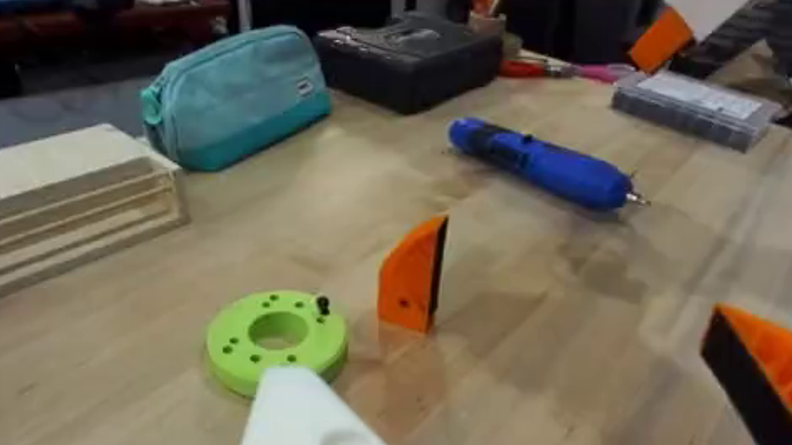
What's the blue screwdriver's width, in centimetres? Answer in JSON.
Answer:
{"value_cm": 4.2}
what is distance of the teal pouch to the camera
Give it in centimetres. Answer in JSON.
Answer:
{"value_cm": 60.2}
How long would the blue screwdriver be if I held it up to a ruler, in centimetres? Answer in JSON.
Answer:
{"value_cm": 22.2}
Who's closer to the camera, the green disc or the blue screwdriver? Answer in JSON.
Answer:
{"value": "green disc"}
